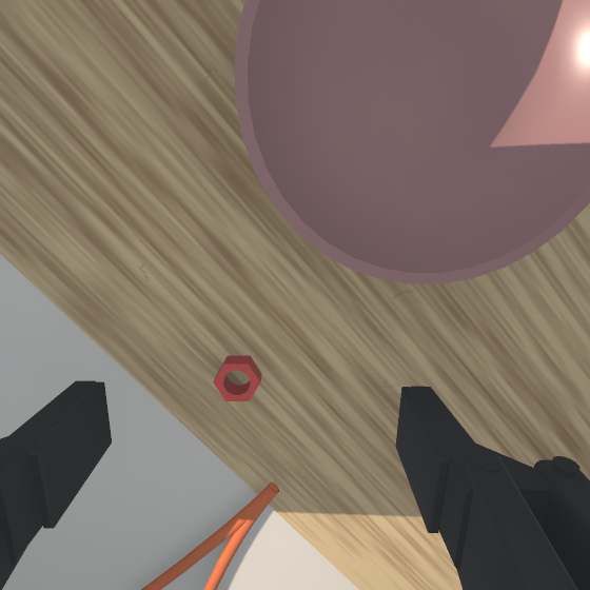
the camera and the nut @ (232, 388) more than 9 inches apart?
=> no
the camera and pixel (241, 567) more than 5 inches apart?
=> yes
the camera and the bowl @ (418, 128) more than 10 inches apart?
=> no
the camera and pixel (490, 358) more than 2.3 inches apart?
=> yes
